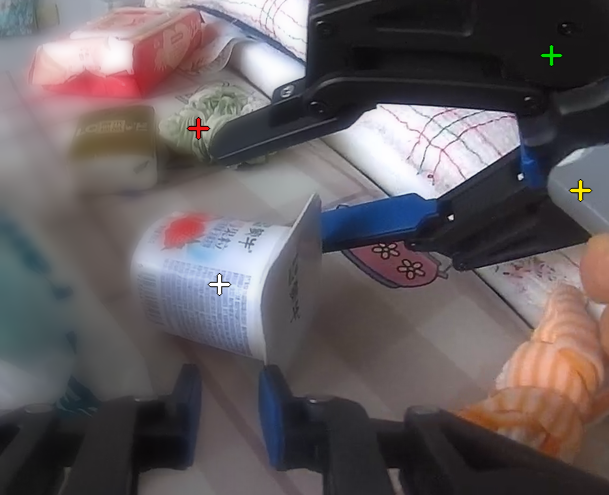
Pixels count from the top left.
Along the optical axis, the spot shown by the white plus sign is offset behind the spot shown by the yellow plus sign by 43 millimetres.
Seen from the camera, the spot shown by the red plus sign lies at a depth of 292 millimetres.
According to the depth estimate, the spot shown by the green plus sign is 110 millimetres from the camera.
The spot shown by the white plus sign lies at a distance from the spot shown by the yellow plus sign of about 119 millimetres.
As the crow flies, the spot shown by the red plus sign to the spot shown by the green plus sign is 225 millimetres.
